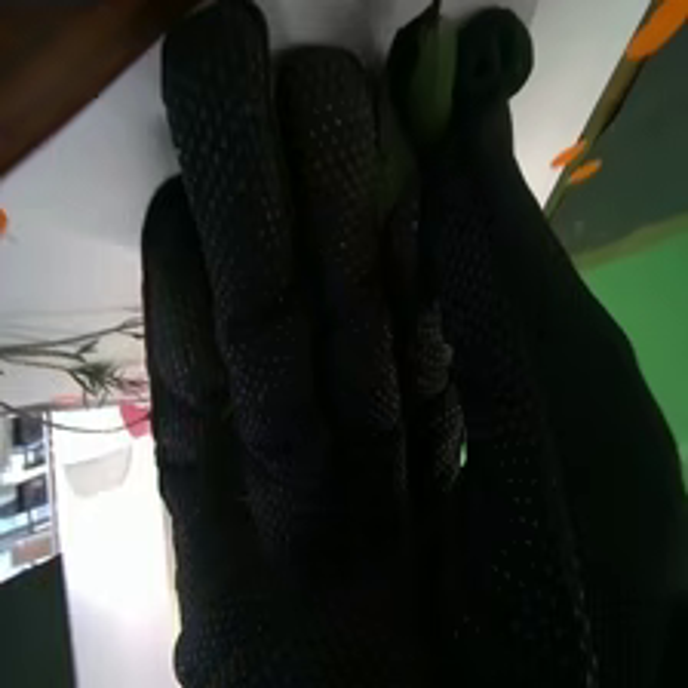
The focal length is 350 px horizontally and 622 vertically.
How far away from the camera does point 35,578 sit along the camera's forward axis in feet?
2.117

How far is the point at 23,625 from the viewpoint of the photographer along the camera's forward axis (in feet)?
2.028
